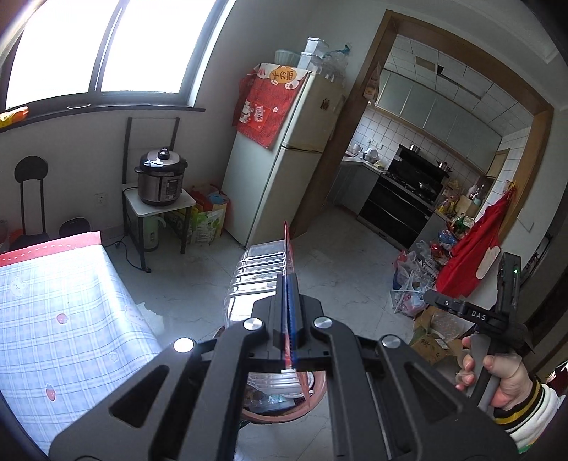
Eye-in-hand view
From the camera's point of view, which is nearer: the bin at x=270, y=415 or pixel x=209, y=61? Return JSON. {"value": "bin at x=270, y=415"}
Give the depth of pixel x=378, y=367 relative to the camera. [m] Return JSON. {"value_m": 0.061}
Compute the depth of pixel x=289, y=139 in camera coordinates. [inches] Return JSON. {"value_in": 49.0}
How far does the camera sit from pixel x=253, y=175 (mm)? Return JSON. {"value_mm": 1471}
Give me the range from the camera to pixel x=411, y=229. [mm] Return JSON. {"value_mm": 2687}
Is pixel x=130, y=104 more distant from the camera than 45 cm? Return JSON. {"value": true}
